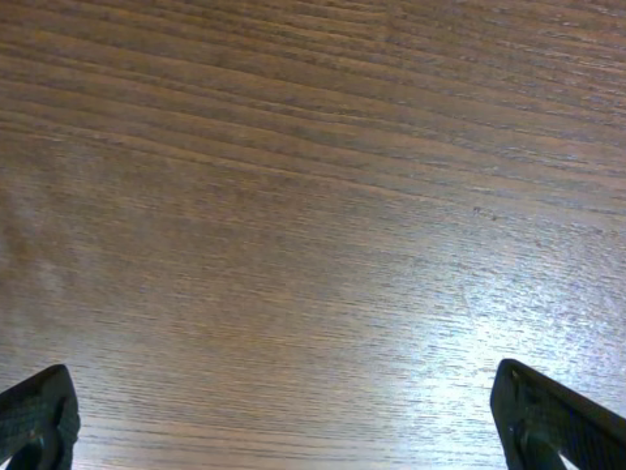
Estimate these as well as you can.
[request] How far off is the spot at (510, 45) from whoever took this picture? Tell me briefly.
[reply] The spot at (510, 45) is at a depth of 14.8 cm.
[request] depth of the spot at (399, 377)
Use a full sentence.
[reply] Judging by eye, the spot at (399, 377) is 20.6 cm from the camera.
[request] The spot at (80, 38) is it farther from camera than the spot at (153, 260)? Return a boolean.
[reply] False
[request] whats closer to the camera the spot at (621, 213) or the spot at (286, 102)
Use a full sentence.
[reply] Of the spot at (621, 213) and the spot at (286, 102), the one in front from the camera's view is the spot at (286, 102).
